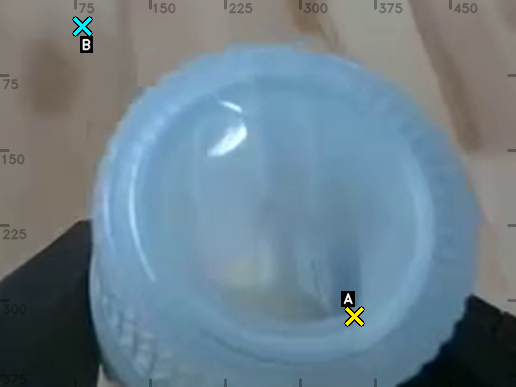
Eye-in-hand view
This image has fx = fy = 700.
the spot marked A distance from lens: 6.8 centimeters
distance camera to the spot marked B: 26.4 centimeters
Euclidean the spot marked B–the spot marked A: 22.3 centimeters
